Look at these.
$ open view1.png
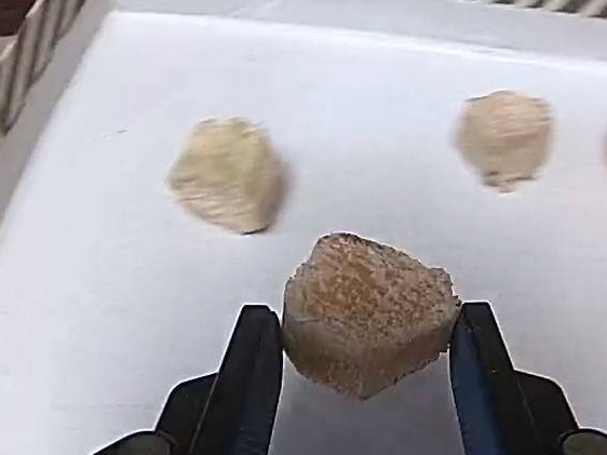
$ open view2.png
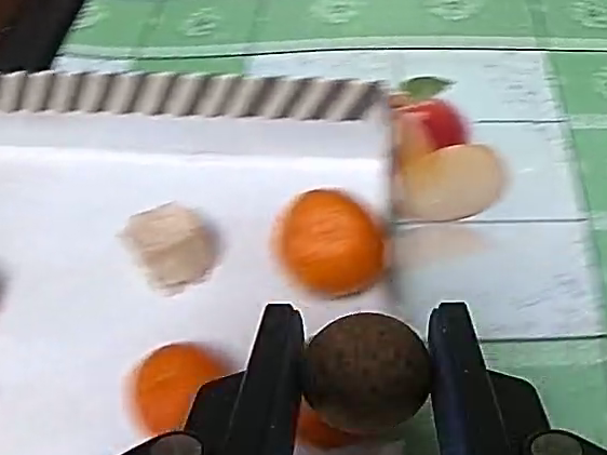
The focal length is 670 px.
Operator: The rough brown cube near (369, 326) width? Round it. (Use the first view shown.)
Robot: 3 centimetres
